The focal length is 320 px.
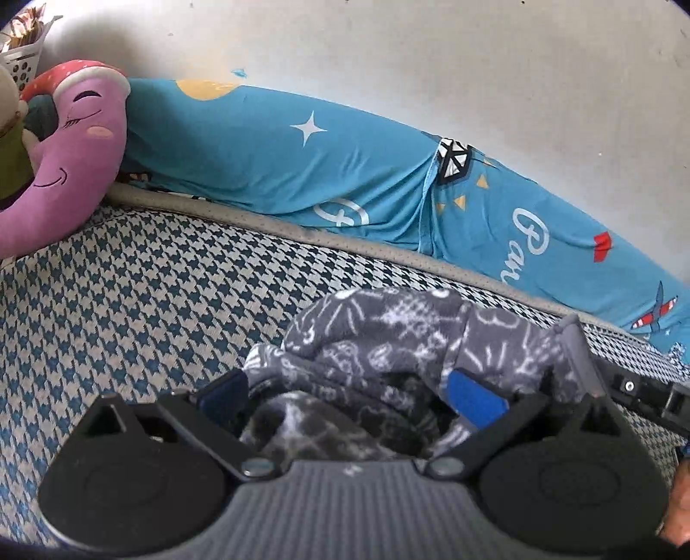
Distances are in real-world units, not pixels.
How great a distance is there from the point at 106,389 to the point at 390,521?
0.851 ft

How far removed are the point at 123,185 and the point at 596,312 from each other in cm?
85.1

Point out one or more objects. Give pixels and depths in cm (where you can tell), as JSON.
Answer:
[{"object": "houndstooth bed cover", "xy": [142, 302], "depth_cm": 26.9}, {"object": "pink moon plush", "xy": [73, 164]}, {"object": "dark grey fleece garment", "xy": [410, 340]}, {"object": "long blue printed bolster", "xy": [302, 164], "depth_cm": 40.0}]

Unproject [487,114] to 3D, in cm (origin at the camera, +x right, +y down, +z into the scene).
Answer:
(21.9, -29.3, 42.4)

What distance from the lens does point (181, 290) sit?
11.60 inches

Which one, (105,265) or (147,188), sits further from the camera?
(147,188)

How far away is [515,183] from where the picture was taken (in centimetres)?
42.0

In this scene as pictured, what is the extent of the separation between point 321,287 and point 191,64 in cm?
44.9

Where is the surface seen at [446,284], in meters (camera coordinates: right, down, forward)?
(0.131, -0.017, 0.434)

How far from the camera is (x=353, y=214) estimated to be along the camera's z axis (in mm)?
430

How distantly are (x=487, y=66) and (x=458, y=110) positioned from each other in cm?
9.5

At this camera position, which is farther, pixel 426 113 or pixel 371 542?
pixel 426 113

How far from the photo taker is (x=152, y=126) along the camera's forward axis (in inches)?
14.21

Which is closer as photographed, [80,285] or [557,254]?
[80,285]

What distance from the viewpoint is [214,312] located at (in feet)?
0.952

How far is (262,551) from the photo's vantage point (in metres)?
0.036

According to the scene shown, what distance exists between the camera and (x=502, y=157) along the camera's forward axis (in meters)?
0.464

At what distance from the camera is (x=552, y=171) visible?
46.4 centimetres
